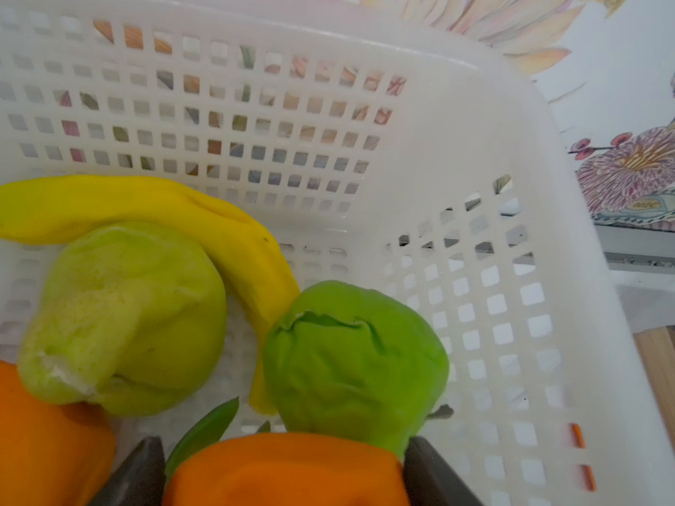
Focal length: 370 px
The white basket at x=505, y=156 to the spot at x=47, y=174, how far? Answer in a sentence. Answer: It comes to 0.204 meters.
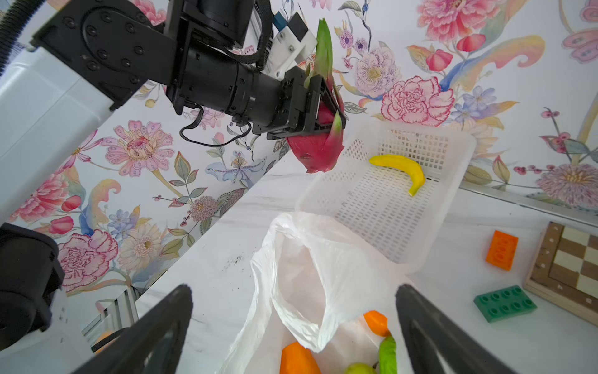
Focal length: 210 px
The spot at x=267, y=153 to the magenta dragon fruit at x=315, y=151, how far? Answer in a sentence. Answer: It comes to 0.557 meters.
